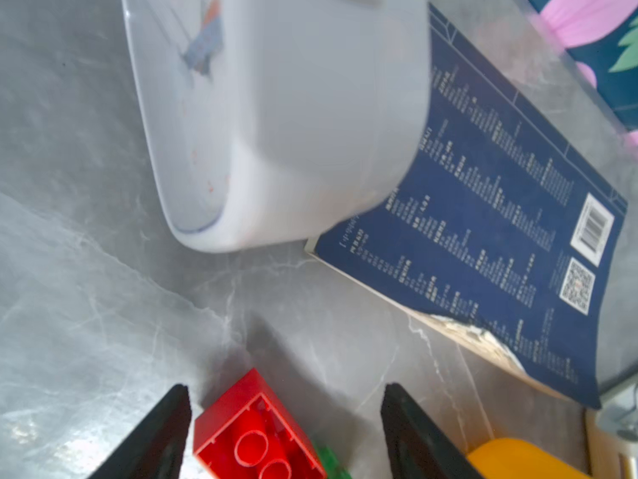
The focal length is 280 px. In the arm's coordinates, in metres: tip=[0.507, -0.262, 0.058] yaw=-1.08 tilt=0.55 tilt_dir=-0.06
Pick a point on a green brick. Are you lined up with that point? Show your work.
Green brick: pixel (334, 470)
Where the gripper would land: (263, 355)
Gap right in the image: about 0.029 m
Gap up in the image: about -0.046 m
Image right, in the arm's axes = (cos(yaw), sin(yaw)) = (cos(-1.08), sin(-1.08)) = (0.471, -0.882)
Image up, in the arm's axes = (-sin(yaw), cos(yaw)) = (0.882, 0.471)
Move = gap right * image right + gap up * image up = 0.029 * (0.471, -0.882) + (-0.046) * (0.882, 0.471) = (-0.027, -0.047) m
New position = tip + move = (0.507, -0.262) + (-0.027, -0.047) = (0.480, -0.309) m
Length of the move = sqrt((-0.027)^2 + (-0.047)^2) = 0.054 m
Lined up (within 0.02 m)? 0.054 >= 0.02, so no
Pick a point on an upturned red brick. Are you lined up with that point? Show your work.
Upturned red brick: pixel (259, 440)
Where the gripper would land: (263, 355)
Gap right in the image: about -0.006 m
Gap up in the image: about -0.024 m
Image right, in the arm's axes = (cos(yaw), sin(yaw)) = (cos(-1.08), sin(-1.08)) = (0.471, -0.882)
Image up, in the arm's axes = (-sin(yaw), cos(yaw)) = (0.882, 0.471)
Move = gap right * image right + gap up * image up = -0.006 * (0.471, -0.882) + (-0.024) * (0.882, 0.471) = (-0.024, -0.006) m
New position = tip + move = (0.507, -0.262) + (-0.024, -0.006) = (0.483, -0.268) m
Length of the move = sqrt((-0.024)^2 + (-0.006)^2) = 0.025 m
Lined up (within 0.02 m)? 0.025 >= 0.02, so no
